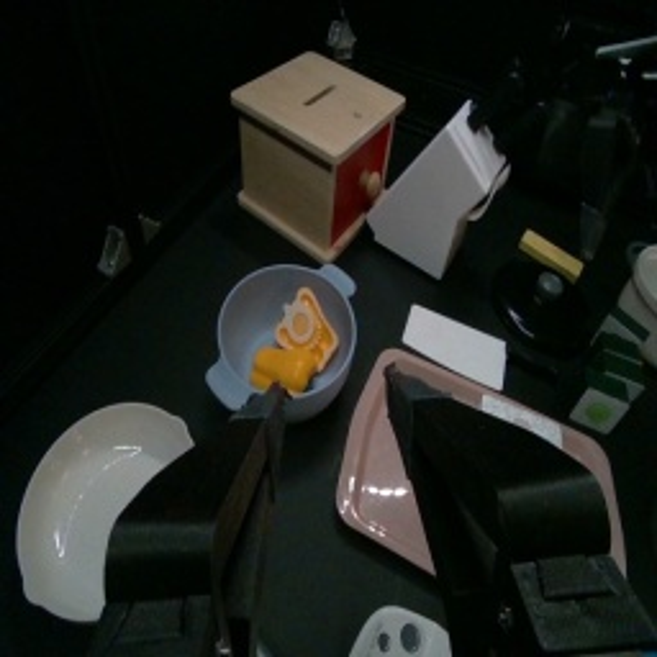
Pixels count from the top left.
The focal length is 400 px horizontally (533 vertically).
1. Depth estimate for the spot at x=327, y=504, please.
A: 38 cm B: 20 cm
A
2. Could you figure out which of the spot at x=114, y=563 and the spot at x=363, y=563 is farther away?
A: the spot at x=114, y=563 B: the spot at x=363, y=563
B
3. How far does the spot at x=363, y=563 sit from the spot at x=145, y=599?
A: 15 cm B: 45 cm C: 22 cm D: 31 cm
D
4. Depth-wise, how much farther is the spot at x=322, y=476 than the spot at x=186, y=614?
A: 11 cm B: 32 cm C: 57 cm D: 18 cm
B
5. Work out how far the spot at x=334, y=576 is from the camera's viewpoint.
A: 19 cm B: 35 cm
B
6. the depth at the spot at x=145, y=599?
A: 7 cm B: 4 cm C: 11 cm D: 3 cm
A
